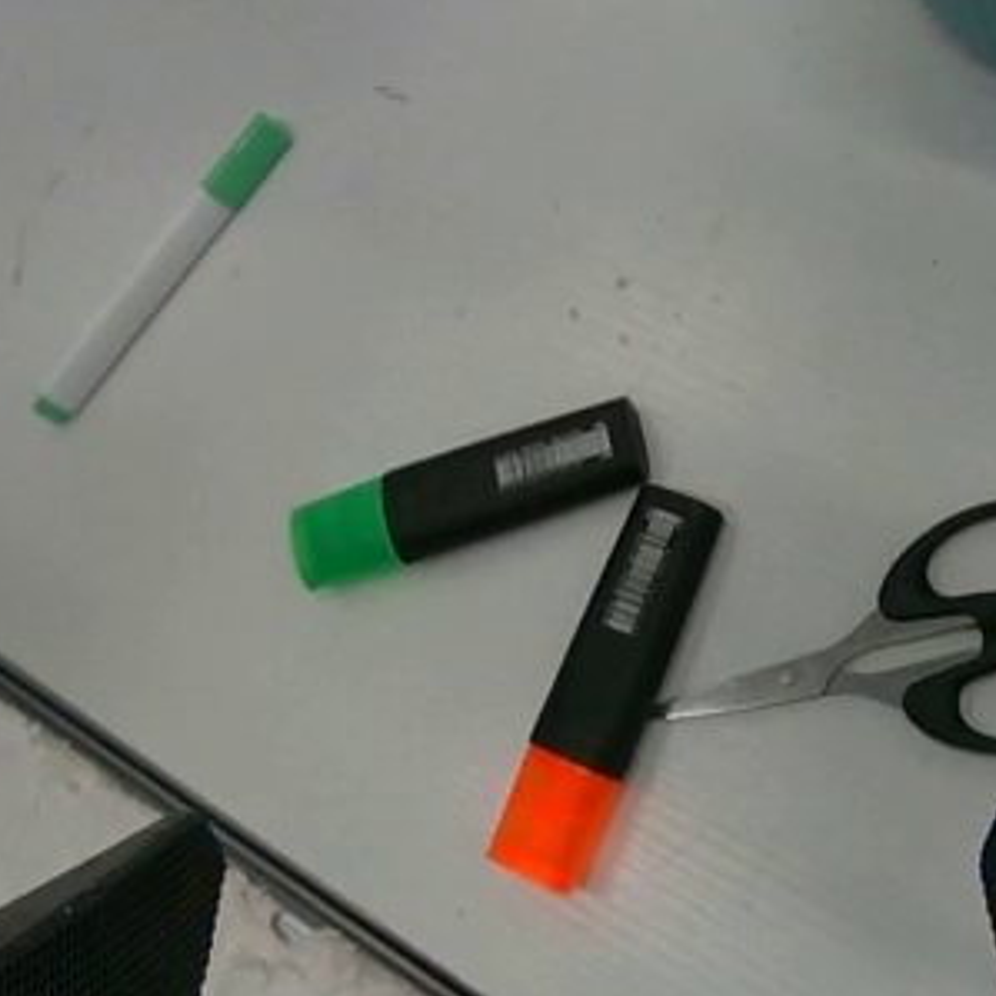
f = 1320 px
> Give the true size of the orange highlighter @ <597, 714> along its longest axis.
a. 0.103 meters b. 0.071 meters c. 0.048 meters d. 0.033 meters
a. 0.103 meters
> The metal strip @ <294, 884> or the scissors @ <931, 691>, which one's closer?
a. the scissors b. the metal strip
a. the scissors
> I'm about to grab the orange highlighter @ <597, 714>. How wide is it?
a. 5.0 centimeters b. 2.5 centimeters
b. 2.5 centimeters
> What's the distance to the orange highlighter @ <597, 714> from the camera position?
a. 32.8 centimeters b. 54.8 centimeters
a. 32.8 centimeters
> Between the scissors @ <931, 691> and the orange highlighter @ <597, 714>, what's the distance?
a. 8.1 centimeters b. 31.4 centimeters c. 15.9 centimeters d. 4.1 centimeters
a. 8.1 centimeters
